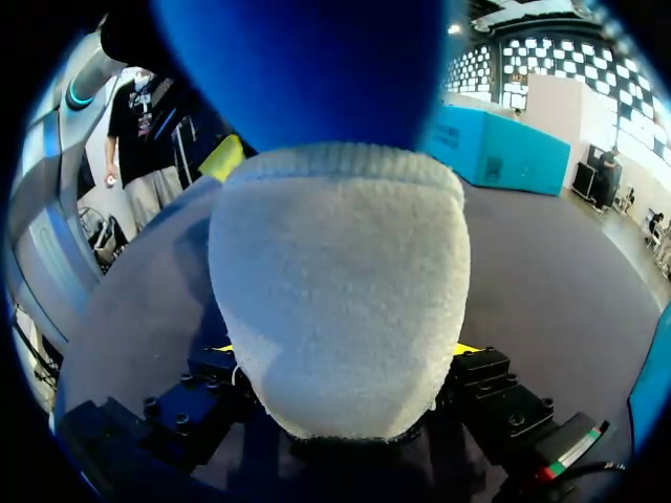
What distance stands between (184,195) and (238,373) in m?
0.518

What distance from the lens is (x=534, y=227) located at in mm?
234

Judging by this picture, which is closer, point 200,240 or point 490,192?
point 200,240

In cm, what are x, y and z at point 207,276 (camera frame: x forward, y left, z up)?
(18.5, 14.2, -1.8)

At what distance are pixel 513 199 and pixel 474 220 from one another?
0.156 meters

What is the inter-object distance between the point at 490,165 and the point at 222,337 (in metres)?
0.444

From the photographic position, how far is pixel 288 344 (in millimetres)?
51

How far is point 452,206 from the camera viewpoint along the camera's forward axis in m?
0.049

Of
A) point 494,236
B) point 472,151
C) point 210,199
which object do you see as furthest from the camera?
point 210,199

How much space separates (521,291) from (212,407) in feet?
0.734

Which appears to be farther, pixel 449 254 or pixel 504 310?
pixel 504 310

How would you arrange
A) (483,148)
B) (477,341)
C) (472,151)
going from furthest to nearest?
(472,151) → (483,148) → (477,341)

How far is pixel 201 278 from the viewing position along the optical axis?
0.598 ft

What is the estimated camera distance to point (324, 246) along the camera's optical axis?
4.8 centimetres

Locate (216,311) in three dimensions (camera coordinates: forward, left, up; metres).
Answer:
(0.152, 0.109, -0.044)

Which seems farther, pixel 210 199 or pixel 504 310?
pixel 210 199

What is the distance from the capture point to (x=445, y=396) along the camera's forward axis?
0.073 metres

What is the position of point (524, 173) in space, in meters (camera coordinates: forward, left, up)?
(0.315, -0.349, 0.169)

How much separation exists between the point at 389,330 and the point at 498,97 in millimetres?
7278

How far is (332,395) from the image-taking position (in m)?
0.052

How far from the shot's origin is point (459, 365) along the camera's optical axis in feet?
0.217

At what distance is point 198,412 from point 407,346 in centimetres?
6.5

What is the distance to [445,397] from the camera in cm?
7.3
